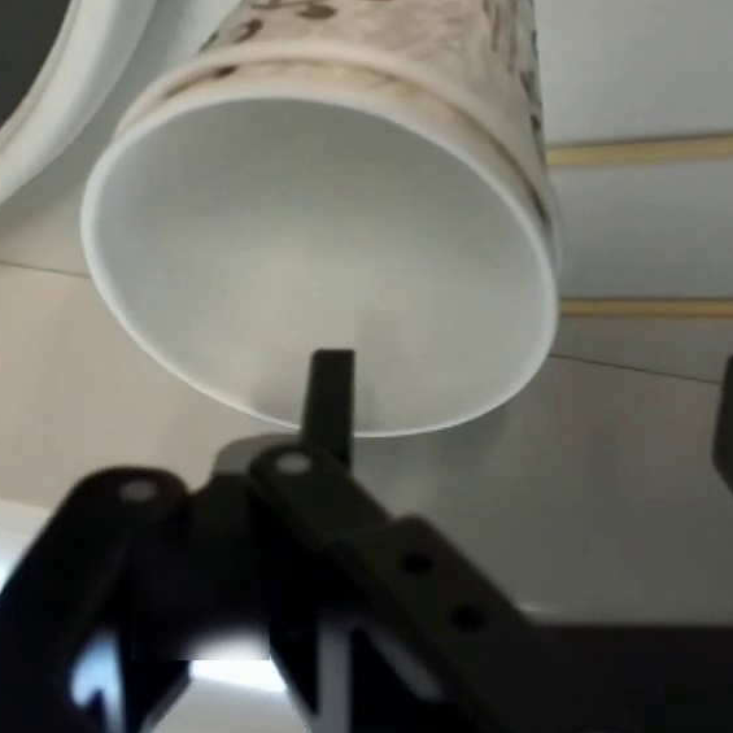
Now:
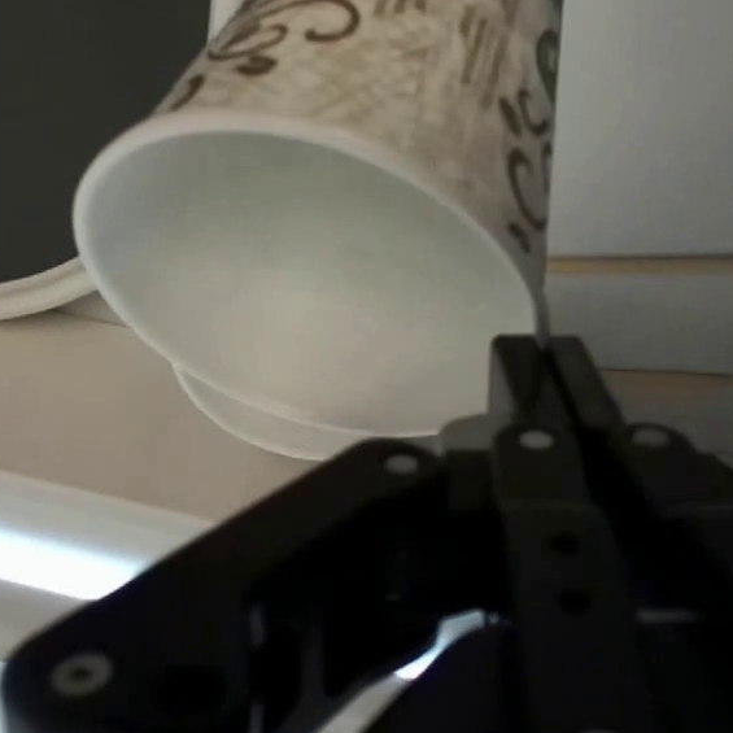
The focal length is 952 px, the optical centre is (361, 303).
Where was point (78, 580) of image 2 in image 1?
out of view
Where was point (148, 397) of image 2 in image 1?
[70, 364]
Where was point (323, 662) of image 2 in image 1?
on the gripper
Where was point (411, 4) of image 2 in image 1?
moved
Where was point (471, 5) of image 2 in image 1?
moved
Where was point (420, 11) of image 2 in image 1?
moved
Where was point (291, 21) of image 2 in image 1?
moved
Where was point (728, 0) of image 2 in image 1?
out of view
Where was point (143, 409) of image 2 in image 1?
[62, 380]
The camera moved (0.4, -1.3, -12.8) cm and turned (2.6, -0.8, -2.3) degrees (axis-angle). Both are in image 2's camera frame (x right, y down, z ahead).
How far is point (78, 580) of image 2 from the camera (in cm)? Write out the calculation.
Same point in image 1: out of view, so can't triangulate
Depth ≈ 48.0 cm
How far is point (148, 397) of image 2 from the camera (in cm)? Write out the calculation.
Same point in image 1: (70, 364)
Lens distortion: small
With the camera's turn undone = (70, 364) rotated by (-2.6, 0.8, 2.3) degrees = (80, 396)
Shift in x = 80 − 148 = -68 px
Pixels from centre = 80 − 361 = -281 px
Depth = (focal length × move right − pixels from centre × move ahead) / shift = (952 × 0.4 − (-281) × (-12.8)) / (-68) = (380.8 − 3596.8) / (-68) = -3216 / (-68) = 47.3 cm
